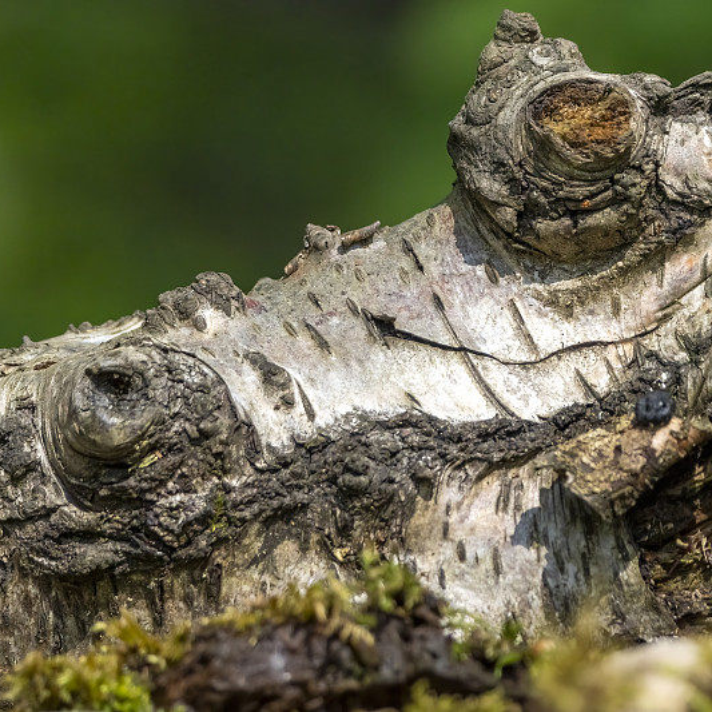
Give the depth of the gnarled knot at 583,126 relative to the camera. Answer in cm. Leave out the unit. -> 38.5
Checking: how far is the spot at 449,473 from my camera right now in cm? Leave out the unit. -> 36.2
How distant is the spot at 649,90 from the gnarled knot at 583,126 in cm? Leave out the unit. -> 2.4
